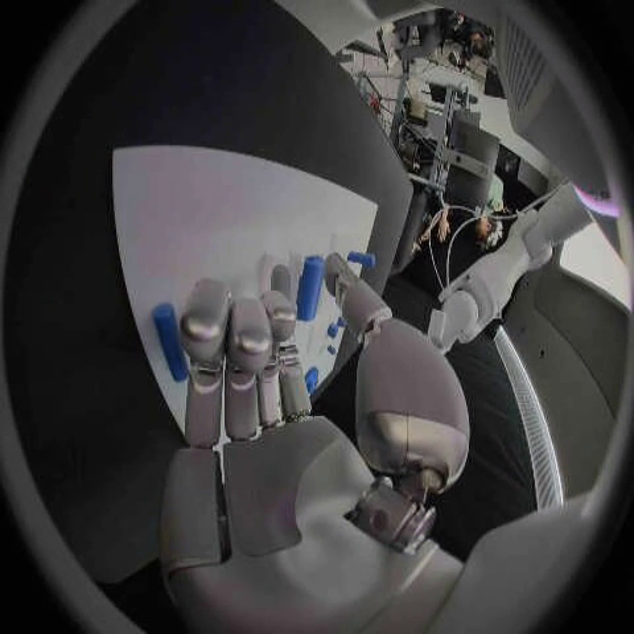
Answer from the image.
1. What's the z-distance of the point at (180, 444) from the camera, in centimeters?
~14.5 centimeters
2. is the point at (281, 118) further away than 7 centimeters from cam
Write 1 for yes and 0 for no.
1
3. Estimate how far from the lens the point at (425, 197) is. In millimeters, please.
~1236 millimeters
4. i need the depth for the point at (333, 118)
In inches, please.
~5.7 inches
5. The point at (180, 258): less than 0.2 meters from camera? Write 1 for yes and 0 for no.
1
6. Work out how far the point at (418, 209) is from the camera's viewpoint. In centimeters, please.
~127.9 centimeters
